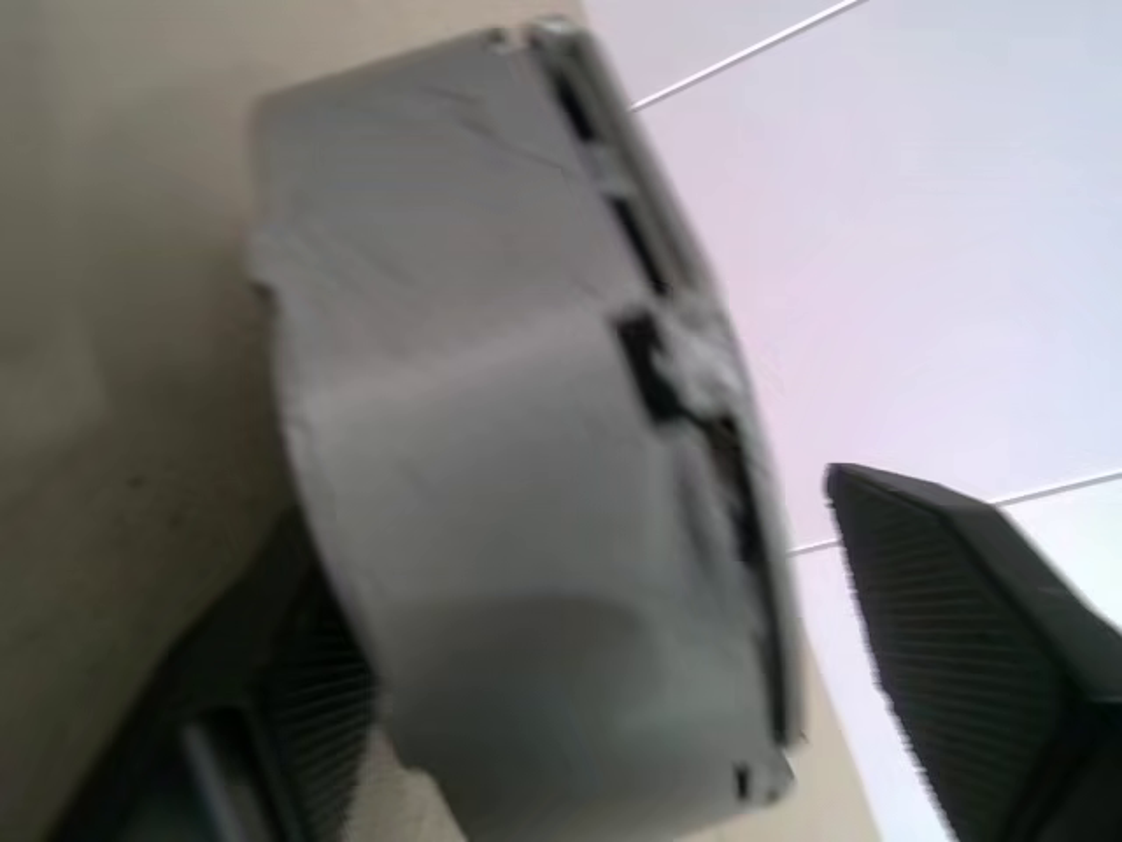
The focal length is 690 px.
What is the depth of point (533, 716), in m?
0.066
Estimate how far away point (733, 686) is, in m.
0.068
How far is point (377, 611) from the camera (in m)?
0.062
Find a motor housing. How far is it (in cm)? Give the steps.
Location: (509, 458)
Edges: (307, 514), (751, 382)
Size in pixels = sqrt((751 - 307)^2 + (514 - 382)^2) = 463 px
Physical size ≈ 4.3 cm
Distance from the camera = focal length * physical size / size in pixels = 690 * 4.3 / 463 = 6.4 cm
